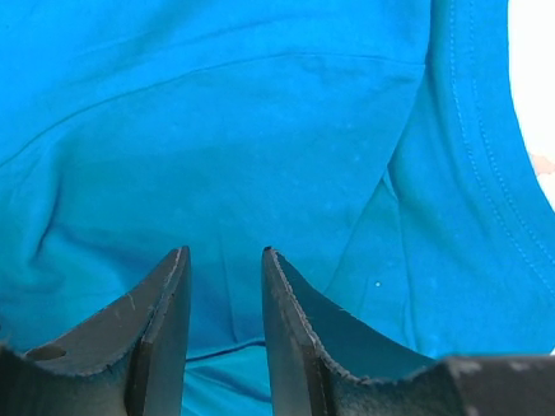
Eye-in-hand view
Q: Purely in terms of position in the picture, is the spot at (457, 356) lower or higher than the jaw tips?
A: lower
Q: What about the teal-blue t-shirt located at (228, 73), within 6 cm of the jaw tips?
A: no
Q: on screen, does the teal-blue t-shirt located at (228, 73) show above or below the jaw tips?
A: above
